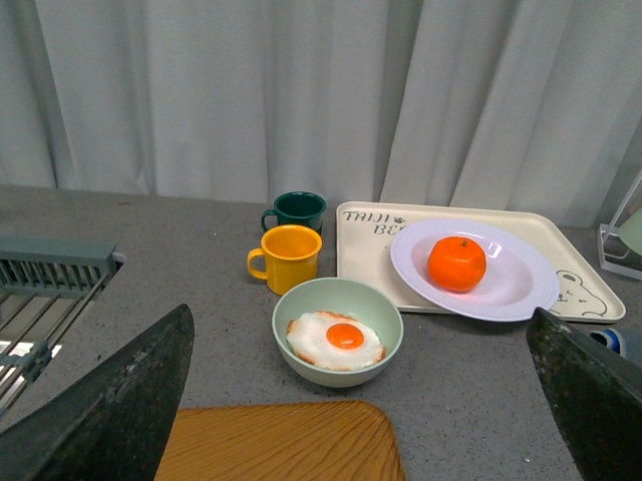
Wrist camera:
### Is the orange at (455, 260) to the gripper's left or to its right?
[a] left [b] right
[b]

